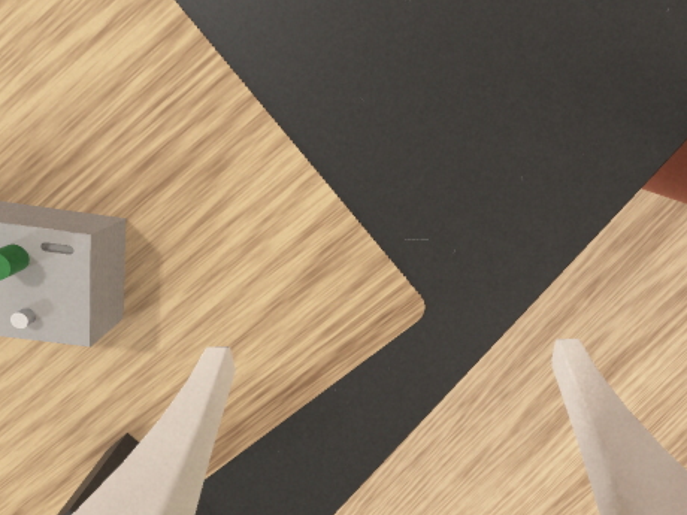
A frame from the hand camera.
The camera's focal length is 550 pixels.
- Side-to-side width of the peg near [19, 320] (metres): 0.010
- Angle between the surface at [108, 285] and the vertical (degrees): 0
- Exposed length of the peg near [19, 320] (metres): 0.008
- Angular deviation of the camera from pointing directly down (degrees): 16
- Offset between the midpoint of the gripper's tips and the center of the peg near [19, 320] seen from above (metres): 0.226
